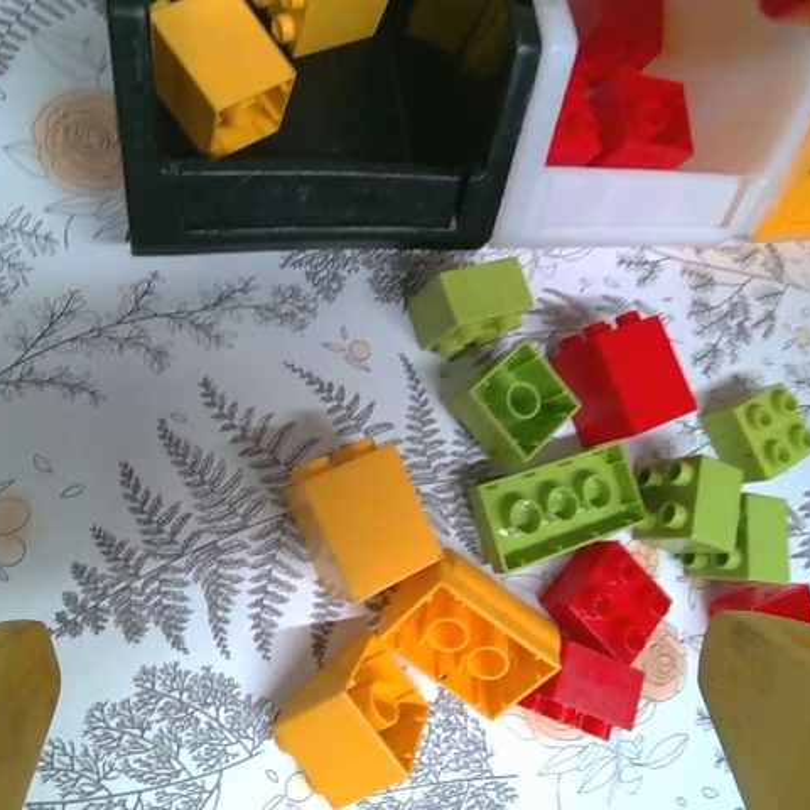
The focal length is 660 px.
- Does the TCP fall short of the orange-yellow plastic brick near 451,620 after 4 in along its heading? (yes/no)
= no
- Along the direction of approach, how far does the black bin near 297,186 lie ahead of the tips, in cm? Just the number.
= 13.9
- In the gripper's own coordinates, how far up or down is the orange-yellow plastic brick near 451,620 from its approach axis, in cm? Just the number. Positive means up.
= -7.3
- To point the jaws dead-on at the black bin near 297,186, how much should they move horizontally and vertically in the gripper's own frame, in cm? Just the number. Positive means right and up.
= [-2.3, 4.5]
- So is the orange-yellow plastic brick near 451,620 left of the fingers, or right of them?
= right
